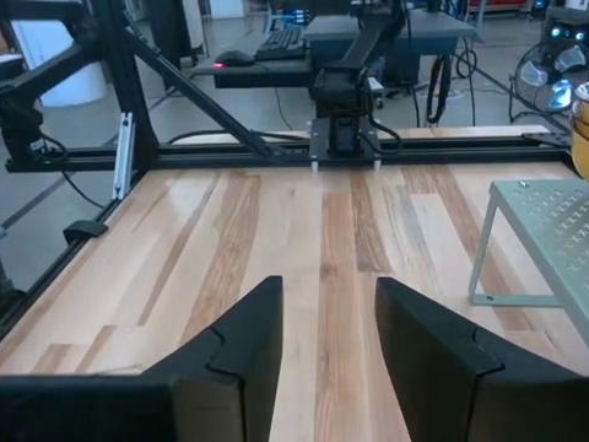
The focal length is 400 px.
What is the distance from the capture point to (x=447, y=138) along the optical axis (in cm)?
74.5

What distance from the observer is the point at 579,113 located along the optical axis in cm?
27.4

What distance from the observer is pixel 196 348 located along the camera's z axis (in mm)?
66

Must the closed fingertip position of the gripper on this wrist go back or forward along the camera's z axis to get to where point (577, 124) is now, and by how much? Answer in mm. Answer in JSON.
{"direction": "forward", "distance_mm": 171}

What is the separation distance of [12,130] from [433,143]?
0.765 m

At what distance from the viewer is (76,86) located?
11.649ft

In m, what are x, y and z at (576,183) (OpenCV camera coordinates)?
(0.234, -0.031, 0.330)

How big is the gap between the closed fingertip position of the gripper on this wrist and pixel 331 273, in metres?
0.353

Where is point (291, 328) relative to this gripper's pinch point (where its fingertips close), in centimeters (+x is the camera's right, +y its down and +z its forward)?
(-1.3, 8.6, 28.1)

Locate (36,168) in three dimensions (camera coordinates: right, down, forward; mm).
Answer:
(-491, -99, 750)

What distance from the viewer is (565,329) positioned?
37.1cm

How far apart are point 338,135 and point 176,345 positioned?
1.481 ft

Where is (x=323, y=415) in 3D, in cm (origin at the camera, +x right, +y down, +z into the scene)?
(2.3, 15.3, 31.1)

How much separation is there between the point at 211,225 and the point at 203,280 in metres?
0.120

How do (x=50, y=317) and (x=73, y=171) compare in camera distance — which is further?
(x=73, y=171)

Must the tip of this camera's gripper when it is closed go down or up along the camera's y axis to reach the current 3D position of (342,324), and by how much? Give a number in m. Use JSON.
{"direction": "down", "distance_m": 0.082}

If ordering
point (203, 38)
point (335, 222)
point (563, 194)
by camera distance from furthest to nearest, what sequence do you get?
1. point (203, 38)
2. point (335, 222)
3. point (563, 194)

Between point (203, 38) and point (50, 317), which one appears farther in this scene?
point (203, 38)

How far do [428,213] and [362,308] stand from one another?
216 mm

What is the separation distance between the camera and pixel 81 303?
0.435 m

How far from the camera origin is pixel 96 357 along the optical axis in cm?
37.1

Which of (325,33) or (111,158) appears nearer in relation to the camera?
(111,158)

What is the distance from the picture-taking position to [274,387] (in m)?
0.089

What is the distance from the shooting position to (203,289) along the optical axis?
0.446 m

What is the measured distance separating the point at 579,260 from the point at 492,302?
0.166 meters

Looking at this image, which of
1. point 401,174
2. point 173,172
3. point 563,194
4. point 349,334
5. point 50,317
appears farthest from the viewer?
point 173,172

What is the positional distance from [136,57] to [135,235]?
305 millimetres
